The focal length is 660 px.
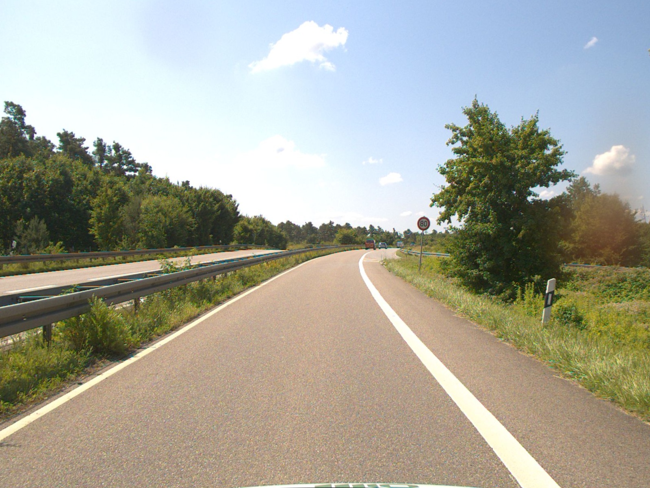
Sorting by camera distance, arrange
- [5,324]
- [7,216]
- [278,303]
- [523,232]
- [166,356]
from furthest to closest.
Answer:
[7,216] > [523,232] > [278,303] > [166,356] > [5,324]

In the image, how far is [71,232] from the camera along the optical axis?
217ft

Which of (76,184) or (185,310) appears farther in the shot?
(76,184)

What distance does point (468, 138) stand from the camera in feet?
74.4

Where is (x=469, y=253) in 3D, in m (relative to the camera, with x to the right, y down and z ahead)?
(4.79, 0.31, 21.74)

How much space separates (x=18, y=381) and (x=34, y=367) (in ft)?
2.66

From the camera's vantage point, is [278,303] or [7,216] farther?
[7,216]

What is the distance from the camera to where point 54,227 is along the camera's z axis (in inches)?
2574

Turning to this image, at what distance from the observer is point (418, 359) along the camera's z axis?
28.4 feet

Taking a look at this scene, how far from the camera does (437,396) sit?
6.59m

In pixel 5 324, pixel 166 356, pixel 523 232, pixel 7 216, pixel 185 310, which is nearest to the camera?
pixel 5 324

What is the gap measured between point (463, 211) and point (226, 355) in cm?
1435

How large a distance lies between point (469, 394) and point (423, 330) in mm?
4819

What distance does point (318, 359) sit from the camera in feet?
28.1

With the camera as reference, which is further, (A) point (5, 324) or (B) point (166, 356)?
(B) point (166, 356)

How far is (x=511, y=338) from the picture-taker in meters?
10.5

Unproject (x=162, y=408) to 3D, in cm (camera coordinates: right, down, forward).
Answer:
(-148, 143, 600)

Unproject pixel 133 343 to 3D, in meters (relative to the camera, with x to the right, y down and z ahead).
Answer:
(-2.71, 1.34, 9.34)

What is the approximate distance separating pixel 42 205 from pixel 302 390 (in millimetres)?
64439

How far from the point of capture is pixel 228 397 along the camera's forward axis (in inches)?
256

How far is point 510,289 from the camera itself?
1978cm

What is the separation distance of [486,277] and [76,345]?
15.6m

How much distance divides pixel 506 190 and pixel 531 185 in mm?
983
